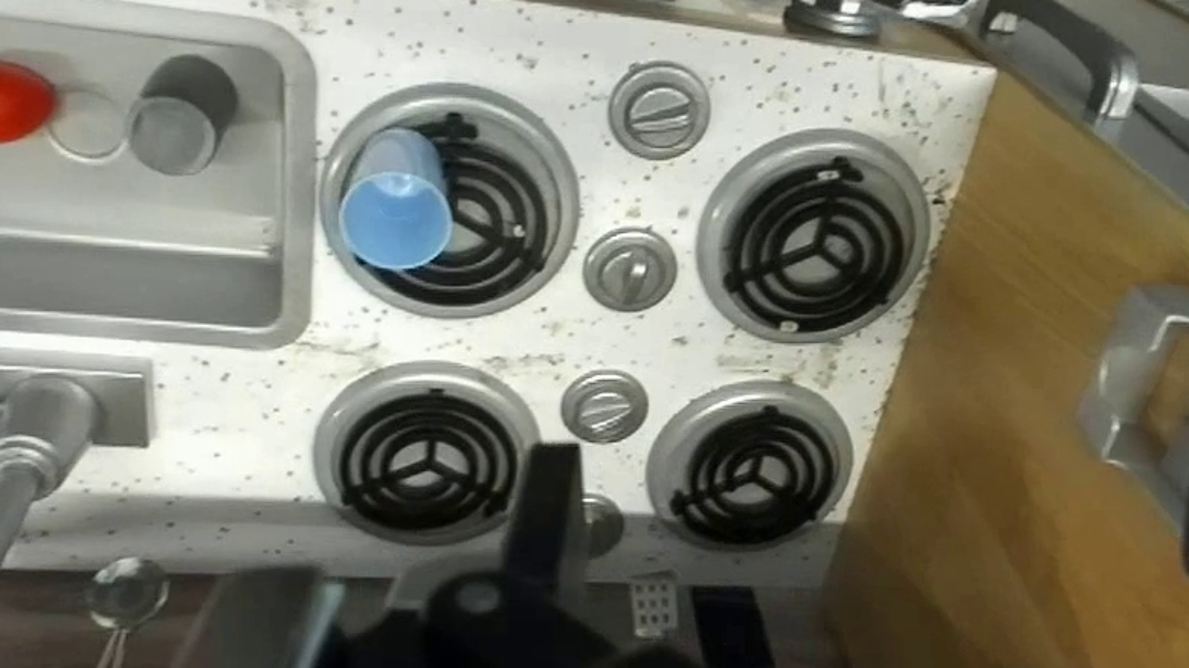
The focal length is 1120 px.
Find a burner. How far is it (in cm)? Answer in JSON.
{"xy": [814, 217], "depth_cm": 60.9}
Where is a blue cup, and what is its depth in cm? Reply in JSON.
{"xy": [393, 212], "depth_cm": 49.4}
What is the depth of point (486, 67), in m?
0.551
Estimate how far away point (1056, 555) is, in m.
0.508
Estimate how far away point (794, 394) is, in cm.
67.6
